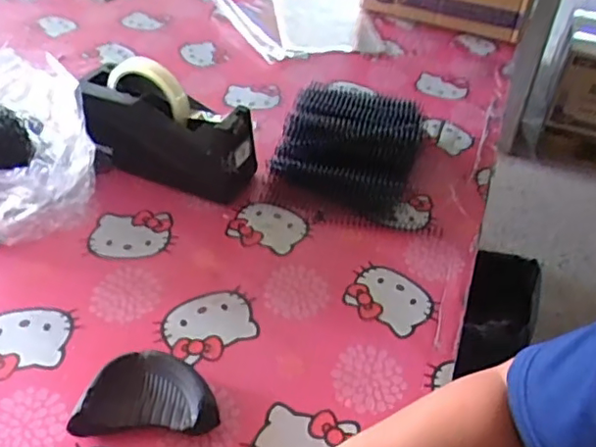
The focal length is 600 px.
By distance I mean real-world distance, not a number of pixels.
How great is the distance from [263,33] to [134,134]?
17.04 inches

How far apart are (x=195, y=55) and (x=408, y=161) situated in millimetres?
432

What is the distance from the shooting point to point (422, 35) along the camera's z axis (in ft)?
3.466

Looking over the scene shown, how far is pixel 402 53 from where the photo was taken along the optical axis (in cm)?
101.9

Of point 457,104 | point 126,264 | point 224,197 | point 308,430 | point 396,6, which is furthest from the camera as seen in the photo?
point 396,6

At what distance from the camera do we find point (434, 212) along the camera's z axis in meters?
0.693

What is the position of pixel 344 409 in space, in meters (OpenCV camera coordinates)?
(0.038, 0.151, 0.489)

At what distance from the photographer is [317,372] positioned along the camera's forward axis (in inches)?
20.26

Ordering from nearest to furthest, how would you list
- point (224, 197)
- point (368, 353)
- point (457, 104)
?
point (368, 353) < point (224, 197) < point (457, 104)

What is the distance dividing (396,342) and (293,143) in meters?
0.282

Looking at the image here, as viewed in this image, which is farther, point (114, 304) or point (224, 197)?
point (224, 197)

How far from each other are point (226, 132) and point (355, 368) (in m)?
0.279

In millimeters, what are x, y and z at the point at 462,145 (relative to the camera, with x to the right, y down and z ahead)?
(221, -105, 811)

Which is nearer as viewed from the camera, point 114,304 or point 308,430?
point 308,430

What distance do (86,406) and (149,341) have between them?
0.300 feet

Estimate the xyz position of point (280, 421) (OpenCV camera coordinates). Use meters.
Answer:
(-0.013, 0.155, 0.474)

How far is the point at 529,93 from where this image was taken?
237.3 centimetres

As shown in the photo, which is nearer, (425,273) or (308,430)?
(308,430)

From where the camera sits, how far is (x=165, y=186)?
2.278ft

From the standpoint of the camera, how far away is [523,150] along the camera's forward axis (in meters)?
2.467

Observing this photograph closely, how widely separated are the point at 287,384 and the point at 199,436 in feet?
0.274

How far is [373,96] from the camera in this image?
80.6cm

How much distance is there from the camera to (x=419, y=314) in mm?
573
